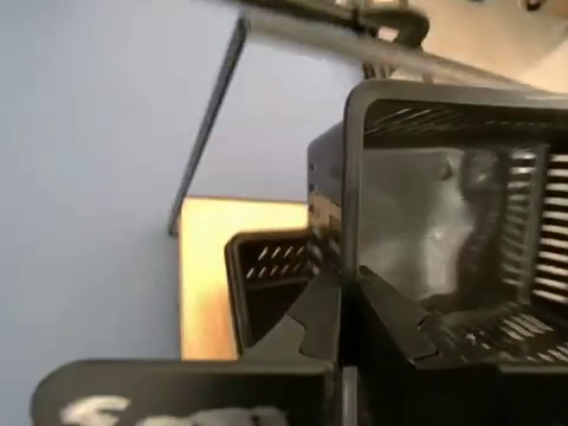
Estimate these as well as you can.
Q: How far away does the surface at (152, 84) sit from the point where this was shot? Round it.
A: 31 centimetres.
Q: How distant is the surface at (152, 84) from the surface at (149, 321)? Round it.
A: 18 centimetres.
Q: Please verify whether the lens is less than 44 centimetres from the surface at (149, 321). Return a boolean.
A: True
